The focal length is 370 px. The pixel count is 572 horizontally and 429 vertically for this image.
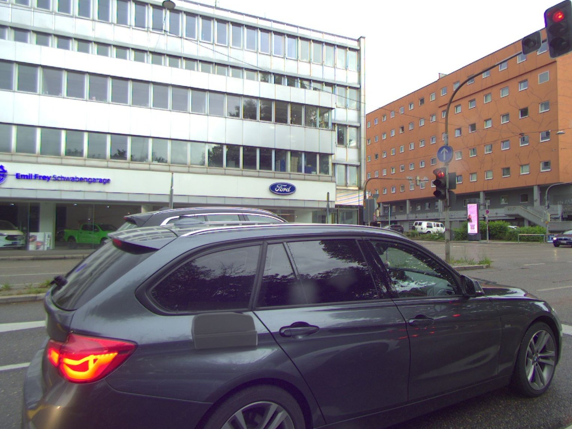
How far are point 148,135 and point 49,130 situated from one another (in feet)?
21.3

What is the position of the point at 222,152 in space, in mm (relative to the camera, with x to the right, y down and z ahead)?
(-4481, -4163, 25766)

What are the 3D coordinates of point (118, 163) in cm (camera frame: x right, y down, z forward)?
(-1050, -307, 2276)

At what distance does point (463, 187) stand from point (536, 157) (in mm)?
12293

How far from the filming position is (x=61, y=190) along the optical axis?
21475 mm

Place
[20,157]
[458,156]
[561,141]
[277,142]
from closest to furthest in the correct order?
[20,157] < [277,142] < [561,141] < [458,156]

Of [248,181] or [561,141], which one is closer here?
[248,181]

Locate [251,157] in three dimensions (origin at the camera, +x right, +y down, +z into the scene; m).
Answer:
(-3.18, -4.96, 33.35)

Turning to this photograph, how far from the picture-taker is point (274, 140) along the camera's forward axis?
27204 mm

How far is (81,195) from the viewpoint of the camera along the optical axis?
2193 centimetres

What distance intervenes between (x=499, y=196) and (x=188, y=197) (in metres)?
55.4

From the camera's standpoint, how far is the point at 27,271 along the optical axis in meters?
10.6

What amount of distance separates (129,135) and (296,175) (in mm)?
12332

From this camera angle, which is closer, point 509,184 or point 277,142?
point 277,142

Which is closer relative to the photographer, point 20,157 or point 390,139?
point 20,157

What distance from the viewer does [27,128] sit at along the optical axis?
22385 mm

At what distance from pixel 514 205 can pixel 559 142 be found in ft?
31.5

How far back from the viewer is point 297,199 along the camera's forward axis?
27.8 metres

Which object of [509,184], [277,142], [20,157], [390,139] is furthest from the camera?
[390,139]

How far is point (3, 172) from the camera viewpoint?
20.2 meters

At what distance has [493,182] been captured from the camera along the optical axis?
5838cm

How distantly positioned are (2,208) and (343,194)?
30.7m

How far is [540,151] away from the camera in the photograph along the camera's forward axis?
171ft
